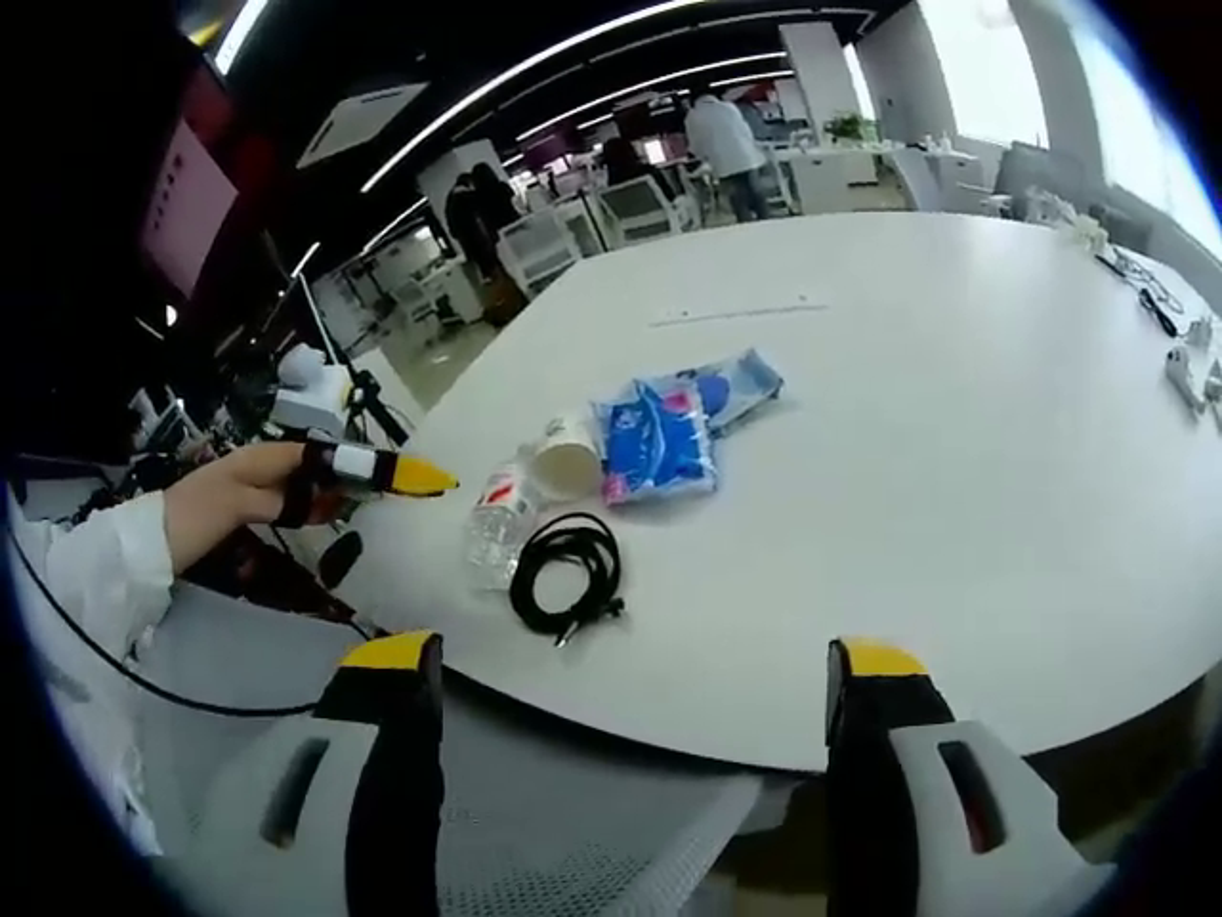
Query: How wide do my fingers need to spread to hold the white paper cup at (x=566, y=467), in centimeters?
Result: I'd estimate 6.9 centimeters.
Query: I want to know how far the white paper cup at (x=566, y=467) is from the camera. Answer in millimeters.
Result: Around 394 millimeters.
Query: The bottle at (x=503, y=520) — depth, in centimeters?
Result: Around 37.3 centimeters.
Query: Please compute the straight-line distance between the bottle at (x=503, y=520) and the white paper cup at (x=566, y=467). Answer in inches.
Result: They're about 3.2 inches apart.
